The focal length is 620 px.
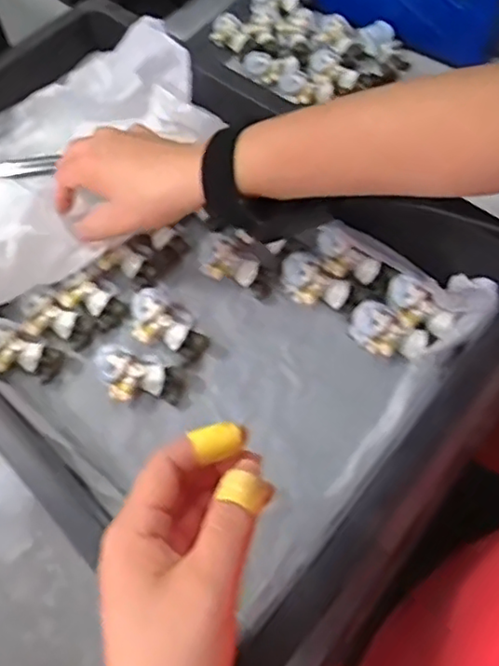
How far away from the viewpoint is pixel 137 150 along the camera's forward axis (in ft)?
1.269

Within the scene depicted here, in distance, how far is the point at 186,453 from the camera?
0.298 metres

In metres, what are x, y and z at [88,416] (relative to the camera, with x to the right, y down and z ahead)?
(-0.114, 0.056, 0.441)

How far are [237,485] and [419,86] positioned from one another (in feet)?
0.726

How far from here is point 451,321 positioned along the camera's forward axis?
44.4cm

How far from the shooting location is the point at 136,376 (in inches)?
17.11

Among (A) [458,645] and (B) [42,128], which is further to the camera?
(B) [42,128]

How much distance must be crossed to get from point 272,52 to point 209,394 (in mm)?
352

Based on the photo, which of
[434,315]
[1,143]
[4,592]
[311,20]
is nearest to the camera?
[4,592]

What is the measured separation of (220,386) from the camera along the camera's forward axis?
1.490ft

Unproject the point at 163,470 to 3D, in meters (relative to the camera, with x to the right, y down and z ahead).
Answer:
(-0.040, 0.059, 0.290)

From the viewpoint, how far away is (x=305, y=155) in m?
0.359

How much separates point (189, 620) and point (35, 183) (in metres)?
0.362

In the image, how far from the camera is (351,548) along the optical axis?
338 mm

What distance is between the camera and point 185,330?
45.1 cm

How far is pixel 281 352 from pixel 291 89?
0.255 meters

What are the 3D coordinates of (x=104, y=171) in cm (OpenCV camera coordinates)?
(-9.6, -10.7, 39.1)

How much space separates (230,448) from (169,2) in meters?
0.525

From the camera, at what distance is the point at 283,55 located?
1.912 feet

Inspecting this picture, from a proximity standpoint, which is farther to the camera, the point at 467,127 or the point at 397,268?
the point at 397,268

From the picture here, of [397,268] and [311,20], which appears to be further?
[311,20]

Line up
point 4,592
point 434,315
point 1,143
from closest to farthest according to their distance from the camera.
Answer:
1. point 4,592
2. point 434,315
3. point 1,143

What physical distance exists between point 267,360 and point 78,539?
18.5 centimetres
